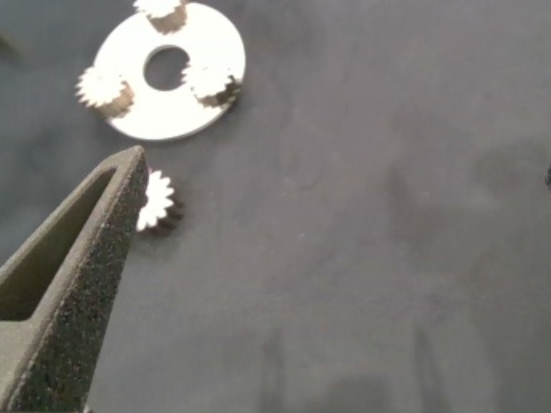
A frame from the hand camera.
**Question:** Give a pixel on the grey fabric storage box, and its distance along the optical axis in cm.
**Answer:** not in frame

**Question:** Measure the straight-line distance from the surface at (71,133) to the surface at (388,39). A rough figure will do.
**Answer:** approximately 30 cm

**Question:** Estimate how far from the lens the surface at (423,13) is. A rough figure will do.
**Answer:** approximately 46 cm

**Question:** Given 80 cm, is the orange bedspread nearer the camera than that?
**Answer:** no orange bedspread visible

